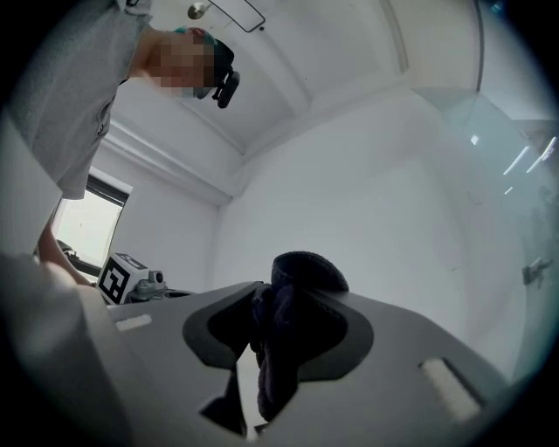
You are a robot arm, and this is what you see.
- Looking from the camera, how much further away is point (x=304, y=114) than point (x=402, y=205)?
- Close to 0.895 m.
- How far do you reckon point (x=304, y=114) is from point (x=360, y=111)?
- Best guess: 0.791 m.
- Of point (x=279, y=129) and point (x=360, y=111), which lies nearer to the camera?
- The nearer one is point (x=360, y=111).
- From this vantage point, how far off is point (x=364, y=117)?
- About 0.839 m.
- camera to point (x=255, y=215) distance pls
- 1.221 m.
- camera to point (x=253, y=238) distance pls
- About 1.131 m from the camera.
